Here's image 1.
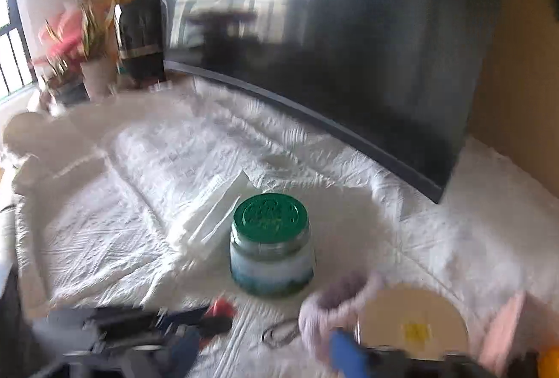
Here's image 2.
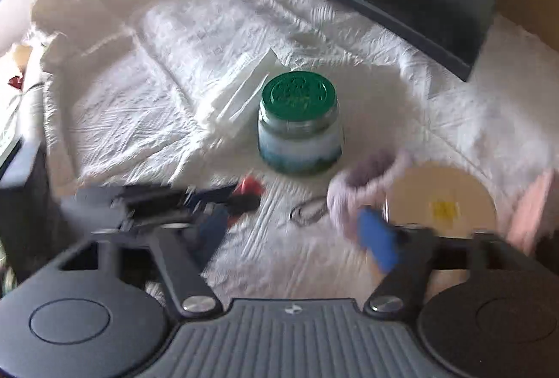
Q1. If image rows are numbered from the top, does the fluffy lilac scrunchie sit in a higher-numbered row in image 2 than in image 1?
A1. no

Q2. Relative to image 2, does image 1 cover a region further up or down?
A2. up

